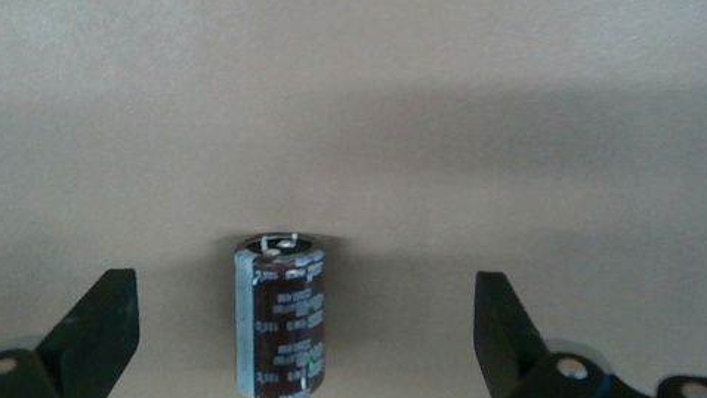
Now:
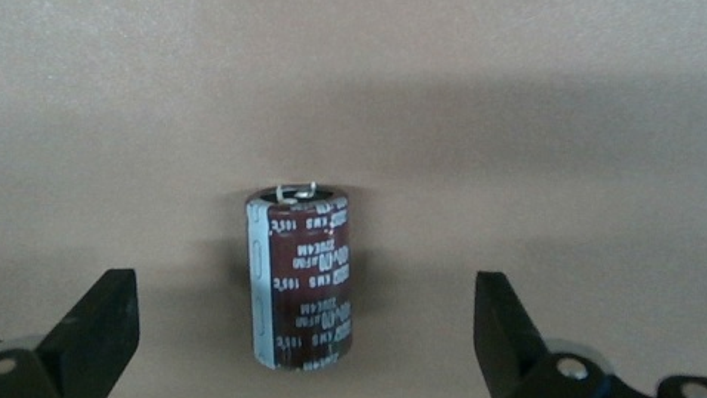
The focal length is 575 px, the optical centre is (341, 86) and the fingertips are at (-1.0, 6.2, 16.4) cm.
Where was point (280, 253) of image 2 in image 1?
[262, 301]
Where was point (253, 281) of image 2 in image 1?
[238, 322]
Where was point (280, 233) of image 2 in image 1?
[263, 282]
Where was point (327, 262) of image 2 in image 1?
[303, 309]
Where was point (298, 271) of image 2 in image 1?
[277, 316]
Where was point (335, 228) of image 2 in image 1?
[311, 278]
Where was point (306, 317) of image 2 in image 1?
[283, 356]
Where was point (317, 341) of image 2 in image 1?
[292, 377]
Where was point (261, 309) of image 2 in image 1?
[244, 348]
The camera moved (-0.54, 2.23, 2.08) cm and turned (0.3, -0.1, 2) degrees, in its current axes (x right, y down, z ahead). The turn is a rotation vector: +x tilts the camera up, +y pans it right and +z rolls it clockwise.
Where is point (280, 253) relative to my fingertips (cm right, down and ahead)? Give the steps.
Match in image 1: (262, 301)
Lens distortion: small
Without the rotation = (262, 301) rotated by (-0.3, 0.1, -2) degrees = (270, 307)
Shift in y = 307 − 253 = 54 px
Pixels from centre = 307 − 86 = 221 px
Depth = (focal length × move down − pixels from centre × move ahead) / shift = (575 × 2.23 − 221 × 2.08) / 54 = (1282.25 − 459.68) / 54 = 822.57 / 54 = 15.2 cm
Right of the camera = (x − centre x) × depth / focal length = (280 − 341) × 15.2 / 575 = -1.6 cm
Down from the camera = (y − centre y) × depth / focal length = (253 − 86) × 15.2 / 575 = 4.4 cm
From the fingertips = (right, down, depth) − fingertips = (-1.6, 4.4, 15.2) − (-1.0, 6.2, 16.4) = (-0.6, -1.8, -1.2) cm
Would the fingertips close on that exact spot? no
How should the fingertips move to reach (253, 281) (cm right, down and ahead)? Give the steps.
Match in image 1: (238, 322)
Lens distortion: small
Without the rotation = (238, 322) rotated by (-0.3, 0.1, -2) degrees = (247, 329)
Shift in y = 329 − 281 = 48 px
Pixels from centre = 329 − 86 = 243 px
Depth = (focal length × move down − pixels from centre × move ahead) / shift = (575 × 2.23 − 243 × 2.08) / 48 = (1282.25 − 505.44) / 48 = 776.81 / 48 = 16.2 cm
Right of the camera = (x − centre x) × depth / focal length = (253 − 341) × 16.2 / 575 = -2.5 cm
Down from the camera = (y − centre y) × depth / focal length = (281 − 86) × 16.2 / 575 = 5.5 cm
From the fingertips = (right, down, depth) − fingertips = (-2.5, 5.5, 16.2) − (-1.0, 6.2, 16.4) = (-1.5, -0.7, -0.2) cm
Would the fingertips close on that exact spot? yes
